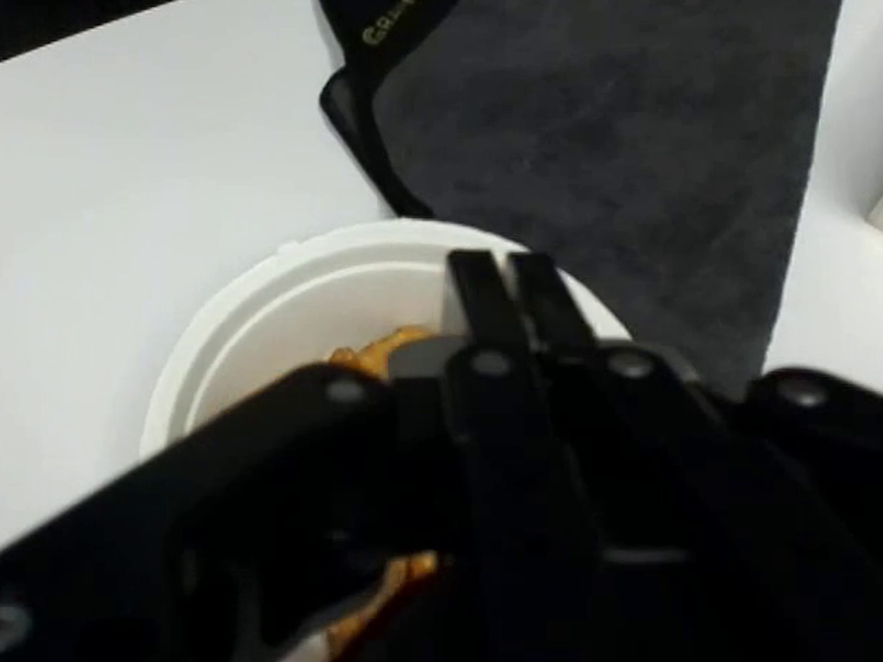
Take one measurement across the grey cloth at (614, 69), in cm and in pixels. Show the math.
Actual size: about 20.5 cm
Edges: (327, 14), (818, 108)
Size in pixels = sqrt((818 - 327)^2 + (108 - 14)^2) = 500 px
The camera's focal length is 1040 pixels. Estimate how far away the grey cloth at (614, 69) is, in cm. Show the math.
Depth = focal length * actual size / size in pixels = 1040 * 20.5 / 500 = 42.6 cm
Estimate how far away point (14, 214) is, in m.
0.43
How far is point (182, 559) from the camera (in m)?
0.09
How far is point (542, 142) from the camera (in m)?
0.42
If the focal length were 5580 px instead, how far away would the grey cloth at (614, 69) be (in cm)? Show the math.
Depth = focal length * actual size / size in pixels = 5580 * 20.5 / 500 = 228.8 cm
